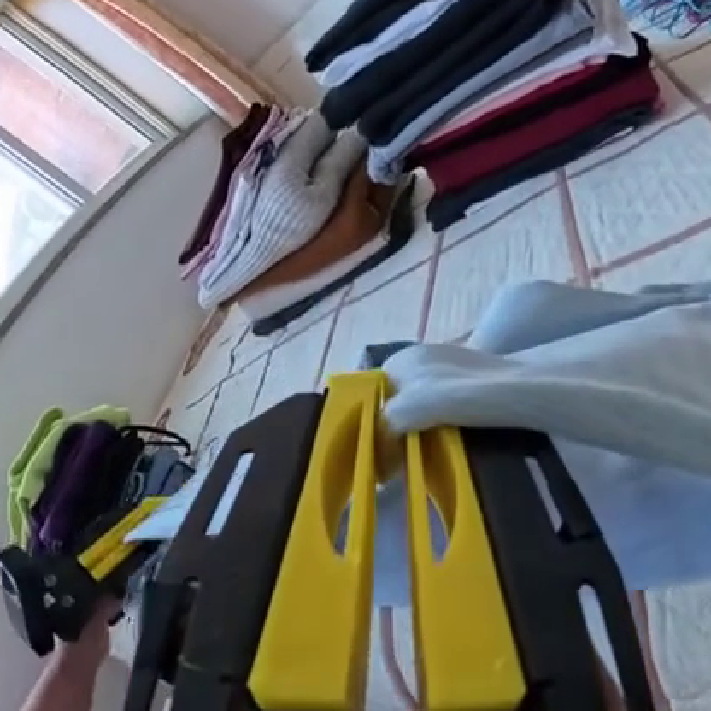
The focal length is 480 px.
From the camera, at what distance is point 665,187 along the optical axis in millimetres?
403

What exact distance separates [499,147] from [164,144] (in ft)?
6.36

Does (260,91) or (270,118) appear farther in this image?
(260,91)

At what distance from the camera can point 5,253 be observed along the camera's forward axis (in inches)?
62.06

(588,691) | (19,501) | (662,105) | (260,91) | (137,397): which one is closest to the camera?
(588,691)

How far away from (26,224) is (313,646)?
2.17 metres

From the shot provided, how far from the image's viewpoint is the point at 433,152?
2.080 feet

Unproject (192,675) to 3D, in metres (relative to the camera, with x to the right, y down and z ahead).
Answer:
(-0.025, 0.044, 0.056)

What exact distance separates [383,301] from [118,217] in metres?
1.46

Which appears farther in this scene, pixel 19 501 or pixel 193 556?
pixel 19 501

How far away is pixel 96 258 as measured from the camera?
158.4cm

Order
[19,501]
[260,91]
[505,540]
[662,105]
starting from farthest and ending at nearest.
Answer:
[260,91] → [19,501] → [662,105] → [505,540]

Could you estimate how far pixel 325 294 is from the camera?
2.872 ft

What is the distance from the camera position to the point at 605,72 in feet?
1.51

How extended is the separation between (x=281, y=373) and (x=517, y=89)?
0.56 metres

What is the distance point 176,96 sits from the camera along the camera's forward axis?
2.25 m

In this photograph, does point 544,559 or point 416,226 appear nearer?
point 544,559

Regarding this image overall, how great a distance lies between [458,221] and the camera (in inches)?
26.92

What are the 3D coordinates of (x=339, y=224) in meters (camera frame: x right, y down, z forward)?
(-0.028, -0.211, 0.768)

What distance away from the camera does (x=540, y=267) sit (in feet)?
1.54

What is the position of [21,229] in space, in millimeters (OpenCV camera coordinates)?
(-1325, -544, 1656)

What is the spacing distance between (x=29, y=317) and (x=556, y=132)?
1.52 m

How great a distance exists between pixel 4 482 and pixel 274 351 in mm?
899
